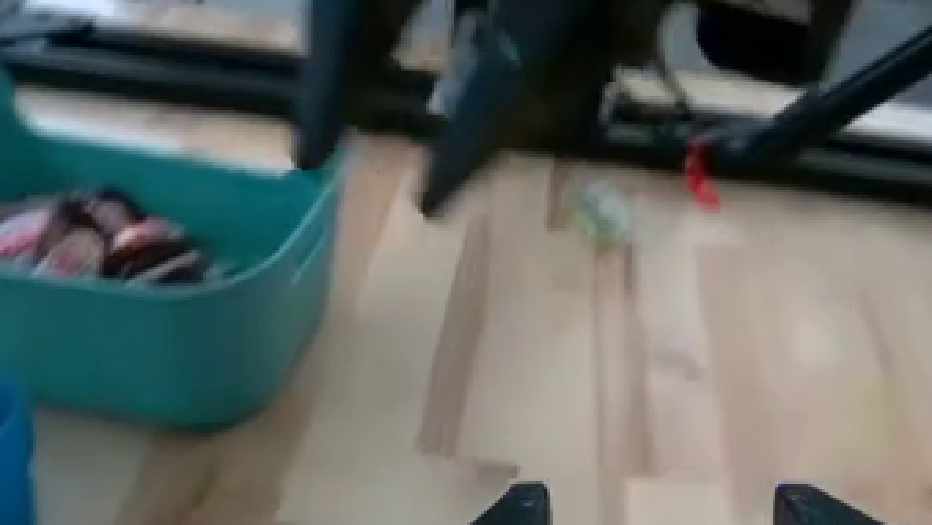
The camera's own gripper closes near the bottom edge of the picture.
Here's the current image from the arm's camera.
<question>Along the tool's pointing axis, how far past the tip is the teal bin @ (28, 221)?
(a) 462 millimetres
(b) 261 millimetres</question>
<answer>b</answer>
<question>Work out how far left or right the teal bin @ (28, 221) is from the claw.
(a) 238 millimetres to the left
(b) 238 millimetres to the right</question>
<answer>a</answer>
